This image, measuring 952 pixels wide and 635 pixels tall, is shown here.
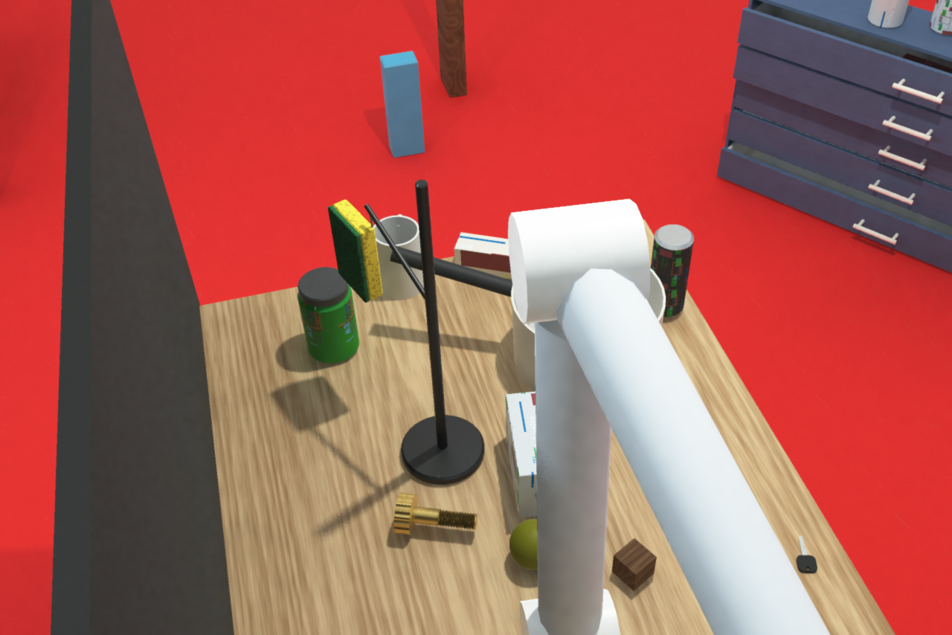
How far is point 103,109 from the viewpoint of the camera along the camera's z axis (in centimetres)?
97.9

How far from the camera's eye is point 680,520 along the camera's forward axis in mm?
645

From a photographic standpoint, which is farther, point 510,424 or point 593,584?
point 510,424

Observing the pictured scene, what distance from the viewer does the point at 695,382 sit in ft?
4.581

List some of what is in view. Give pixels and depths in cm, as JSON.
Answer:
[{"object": "mug", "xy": [393, 271], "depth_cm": 148.9}, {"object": "sponge", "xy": [355, 250], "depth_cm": 120.8}]

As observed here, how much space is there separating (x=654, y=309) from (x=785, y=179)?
1343 millimetres

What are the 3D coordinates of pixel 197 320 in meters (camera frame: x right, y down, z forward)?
(-0.389, 0.004, 1.458)

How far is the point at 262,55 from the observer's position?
128.04 inches

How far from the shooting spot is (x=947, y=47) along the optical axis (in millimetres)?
2227

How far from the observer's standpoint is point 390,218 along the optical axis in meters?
1.501

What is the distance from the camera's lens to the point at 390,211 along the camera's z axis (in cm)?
267.8

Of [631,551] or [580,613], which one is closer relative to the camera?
[580,613]

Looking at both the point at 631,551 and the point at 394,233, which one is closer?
the point at 631,551

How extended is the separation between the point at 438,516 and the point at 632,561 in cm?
22.8

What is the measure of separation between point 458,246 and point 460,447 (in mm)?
353

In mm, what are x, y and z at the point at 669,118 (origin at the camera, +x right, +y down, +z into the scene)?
(544, -561, 2942)

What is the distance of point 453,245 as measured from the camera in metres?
2.577

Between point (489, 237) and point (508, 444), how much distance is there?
37.0 centimetres
